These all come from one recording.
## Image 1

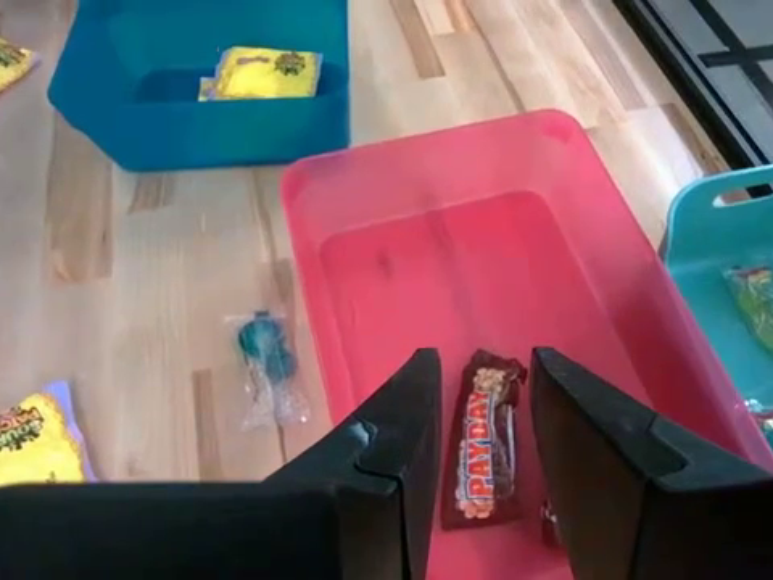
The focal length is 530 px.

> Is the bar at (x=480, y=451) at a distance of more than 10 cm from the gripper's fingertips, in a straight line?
yes
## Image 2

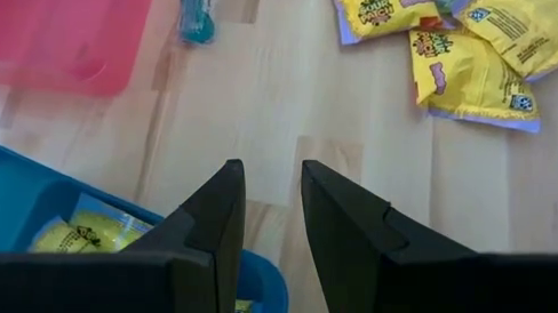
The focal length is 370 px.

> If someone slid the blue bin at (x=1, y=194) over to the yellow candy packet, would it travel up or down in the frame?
up
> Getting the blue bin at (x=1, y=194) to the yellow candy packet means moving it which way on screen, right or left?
right
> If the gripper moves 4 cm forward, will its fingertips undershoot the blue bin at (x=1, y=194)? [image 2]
yes
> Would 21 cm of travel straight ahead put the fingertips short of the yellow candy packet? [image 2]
no
